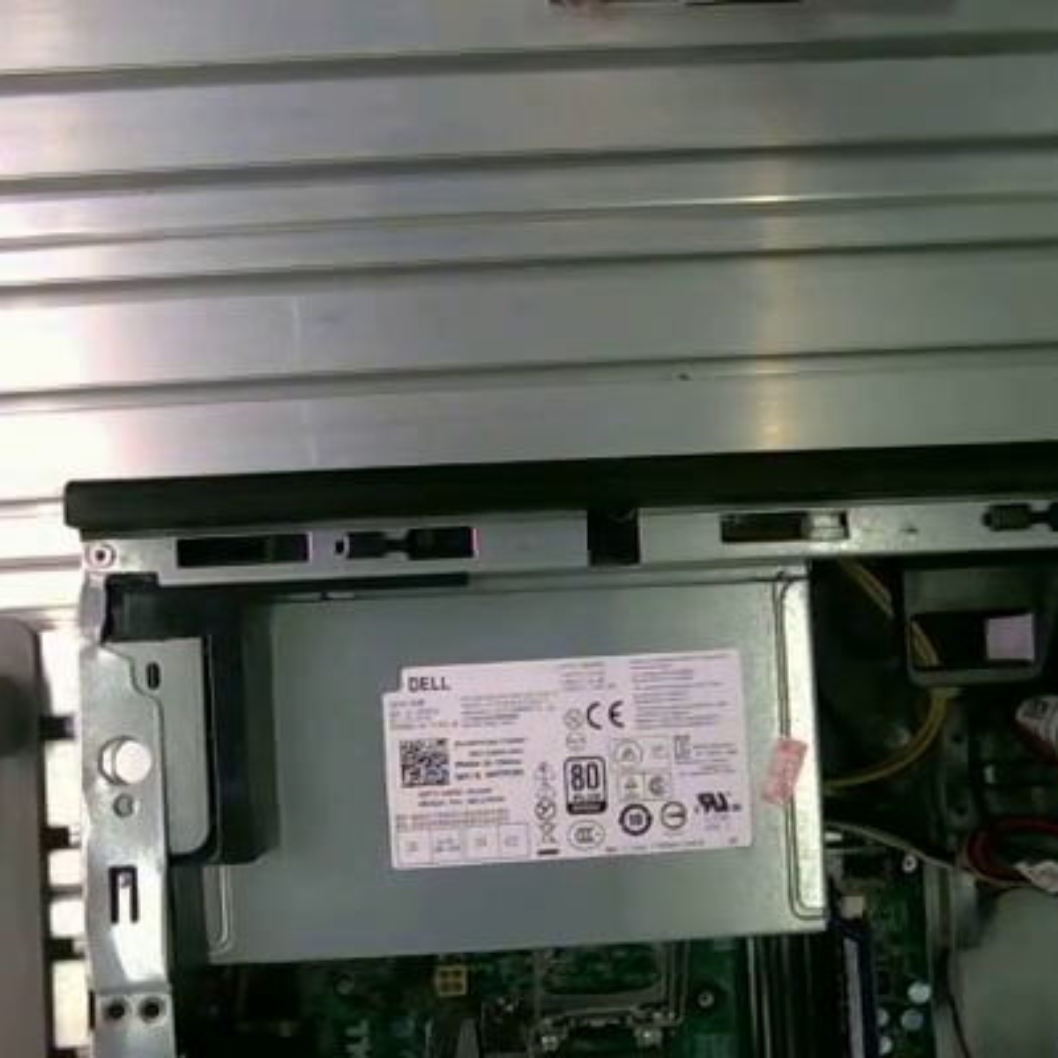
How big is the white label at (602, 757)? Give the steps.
Physical span ~ 7.7 cm
Edges: (386, 770), (745, 749)
Span in the image = sqrt((745 - 386)**2 + (770 - 749)**2) = 360 px
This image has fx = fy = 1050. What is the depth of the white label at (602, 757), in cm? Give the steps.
Distance from the camera = focal length * physical span / span in the image = 1050 * 7.7 / 360 = 22.5 cm
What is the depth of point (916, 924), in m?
0.366
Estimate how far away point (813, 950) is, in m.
0.356
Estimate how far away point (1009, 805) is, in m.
0.373
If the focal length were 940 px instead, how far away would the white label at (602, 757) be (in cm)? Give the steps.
Distance from the camera = focal length * physical span / span in the image = 940 * 7.7 / 360 = 20.1 cm
